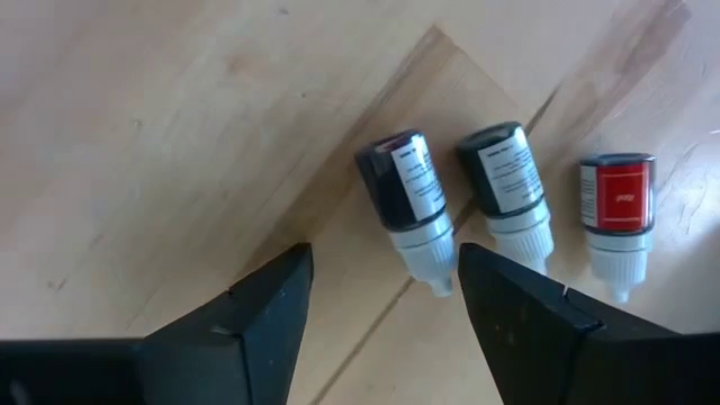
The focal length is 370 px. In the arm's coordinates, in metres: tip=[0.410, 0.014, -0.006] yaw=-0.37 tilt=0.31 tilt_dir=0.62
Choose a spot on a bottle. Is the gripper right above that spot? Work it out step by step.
Bottle: pixel (493, 151)
Spot straight below the gripper: (395, 263)
Offset right in the image ≈ 0.022 m
Offset up in the image ≈ 0.033 m
Image right, in the arm's axes = (cos(yaw), sin(yaw)) = (cos(-0.37), sin(-0.37)) = (0.932, -0.362)
Image up, in the arm's axes = (-sin(yaw), cos(yaw)) = (0.362, 0.932)
Move = offset right * image right + offset up * image up = 0.022 * (0.932, -0.362) + 0.033 * (0.362, 0.932) = (0.032, 0.023) m
Goal = tip + move = (0.410, 0.014) + (0.032, 0.023) = (0.442, 0.037) m
Length of the move = sqrt(0.032^2 + 0.023^2) = 0.039 m
Lined up (within 0.02 m)? 0.039 >= 0.02, so no
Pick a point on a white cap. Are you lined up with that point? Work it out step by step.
White cap: pixel (423, 243)
Spot straight below the gripper: (395, 263)
Offset right in the image ≈ 0.004 m
Offset up in the image ≈ 0.009 m
Image right, in the arm's axes = (cos(yaw), sin(yaw)) = (cos(-0.37), sin(-0.37)) = (0.932, -0.362)
Image up, in the arm's axes = (-sin(yaw), cos(yaw)) = (0.362, 0.932)
Move = offset right * image right + offset up * image up = 0.004 * (0.932, -0.362) + 0.009 * (0.362, 0.932) = (0.007, 0.007) m
Goal = tip + move = (0.410, 0.014) + (0.007, 0.007) = (0.417, 0.021) m
Length of the move = sqrt(0.007^2 + 0.007^2) = 0.010 m
Lined up (within 0.02 m)? 0.010 < 0.02, so yes
